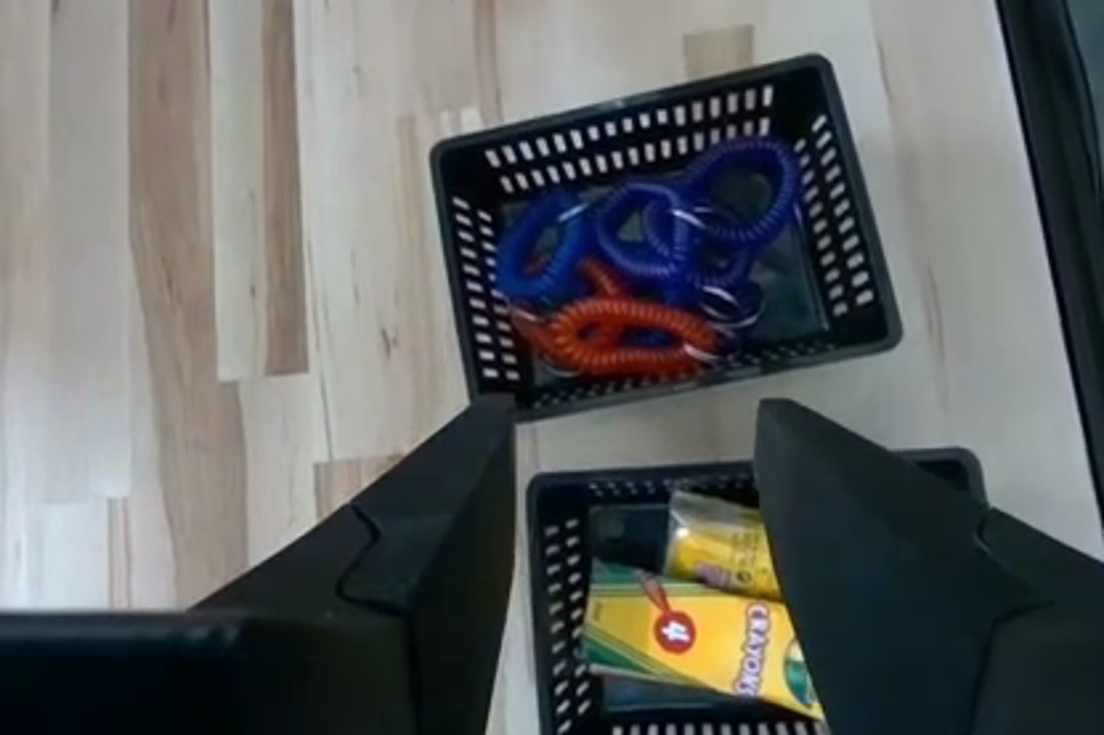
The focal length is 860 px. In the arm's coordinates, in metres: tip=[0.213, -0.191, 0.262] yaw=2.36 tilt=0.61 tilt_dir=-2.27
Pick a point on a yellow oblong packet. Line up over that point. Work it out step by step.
Yellow oblong packet: pixel (680, 632)
Going straight down, the gripper lands at: (614, 498)
Offset right in the picture ≈ 0.024 m
Offset up in the picture ≈ -0.048 m
Picture right, in the arm's axes = (cos(yaw), sin(yaw)) = (cos(2.36), sin(2.36)) = (-0.710, 0.704)
Picture up, in the arm's axes = (-sin(yaw), cos(yaw)) = (-0.704, -0.710)
Move = offset right × picture right + offset up × picture up = 0.024 × (-0.710, 0.704) + (-0.048) × (-0.704, -0.710) = (0.017, 0.051) m
New position = tip + move = (0.213, -0.191) + (0.017, 0.051) = (0.230, -0.140) m
Length of the move = √(0.017² + 0.051²) = 0.054 m
Lined up to begin with (within 0.02 m)? 0.054 ≥ 0.02, so no
